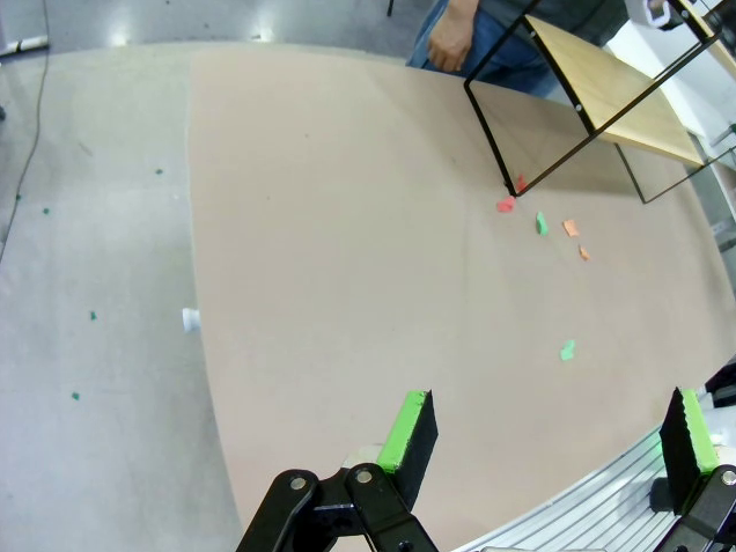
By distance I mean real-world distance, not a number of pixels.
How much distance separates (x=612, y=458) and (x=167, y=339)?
102.7 cm

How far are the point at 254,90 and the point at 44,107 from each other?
1.123 meters

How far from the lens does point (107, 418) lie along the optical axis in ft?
2.790

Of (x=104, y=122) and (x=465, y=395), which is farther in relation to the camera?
(x=104, y=122)

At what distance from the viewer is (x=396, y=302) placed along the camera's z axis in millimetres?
460

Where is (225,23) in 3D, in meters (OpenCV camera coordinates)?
(-0.629, -1.114, 1.537)

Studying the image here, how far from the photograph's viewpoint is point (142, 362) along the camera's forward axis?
3.114 feet

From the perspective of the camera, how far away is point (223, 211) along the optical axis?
0.413 metres

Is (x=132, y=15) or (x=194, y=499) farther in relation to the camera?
(x=132, y=15)

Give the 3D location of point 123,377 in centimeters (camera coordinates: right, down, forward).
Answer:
(-61.9, 24.9, 90.9)

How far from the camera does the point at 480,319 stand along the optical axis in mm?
498

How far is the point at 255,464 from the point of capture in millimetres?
323

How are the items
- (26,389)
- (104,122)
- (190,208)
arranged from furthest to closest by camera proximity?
(104,122) → (26,389) → (190,208)

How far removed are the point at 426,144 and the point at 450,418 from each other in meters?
0.370

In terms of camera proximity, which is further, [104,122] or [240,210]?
[104,122]

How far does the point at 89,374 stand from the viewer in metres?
0.867

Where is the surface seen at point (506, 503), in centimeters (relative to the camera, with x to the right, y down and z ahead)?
(15.8, 26.0, 41.1)

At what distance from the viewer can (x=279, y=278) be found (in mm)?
419

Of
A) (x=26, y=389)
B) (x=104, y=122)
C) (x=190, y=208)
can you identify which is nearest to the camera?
(x=190, y=208)

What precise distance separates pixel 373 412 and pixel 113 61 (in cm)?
155.0

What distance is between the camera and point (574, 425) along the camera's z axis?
1.610 ft

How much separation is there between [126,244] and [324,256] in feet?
2.833

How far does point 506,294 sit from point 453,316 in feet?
0.319
